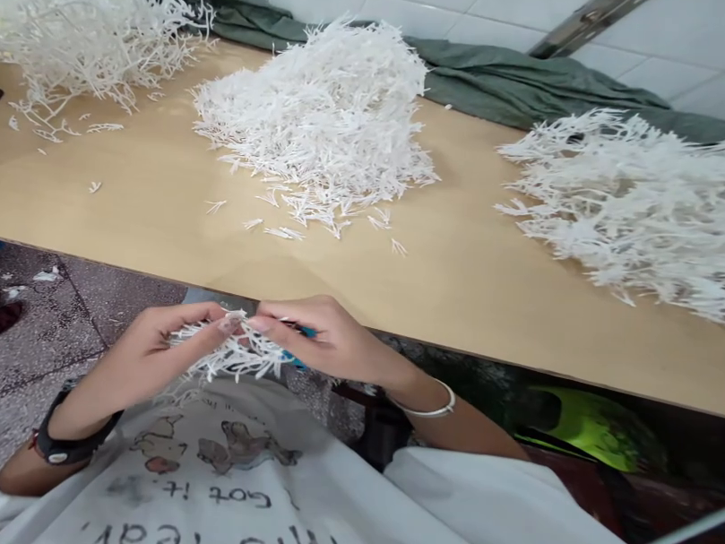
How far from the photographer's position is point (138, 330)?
0.458ft

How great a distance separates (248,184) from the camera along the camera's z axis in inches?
12.42

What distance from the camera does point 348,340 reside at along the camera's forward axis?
0.210m

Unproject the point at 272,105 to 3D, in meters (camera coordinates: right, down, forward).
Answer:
(-0.086, -0.248, 0.299)

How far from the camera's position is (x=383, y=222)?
1.306 ft

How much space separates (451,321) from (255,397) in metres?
0.254

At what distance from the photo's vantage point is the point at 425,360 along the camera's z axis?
134.9 cm

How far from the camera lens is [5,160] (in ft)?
0.513

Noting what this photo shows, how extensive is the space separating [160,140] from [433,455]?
1.646 feet

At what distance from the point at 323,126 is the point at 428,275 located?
0.810ft

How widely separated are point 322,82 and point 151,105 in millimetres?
223

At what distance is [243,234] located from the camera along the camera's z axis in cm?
28.8

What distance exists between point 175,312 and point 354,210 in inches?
11.06

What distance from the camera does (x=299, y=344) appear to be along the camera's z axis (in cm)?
19.6

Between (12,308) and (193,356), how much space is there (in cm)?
102.7

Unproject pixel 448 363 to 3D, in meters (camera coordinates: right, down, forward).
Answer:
(0.277, 0.461, 1.437)

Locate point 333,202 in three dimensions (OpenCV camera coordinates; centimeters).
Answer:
(-3.0, -11.1, 36.7)

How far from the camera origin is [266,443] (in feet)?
0.896
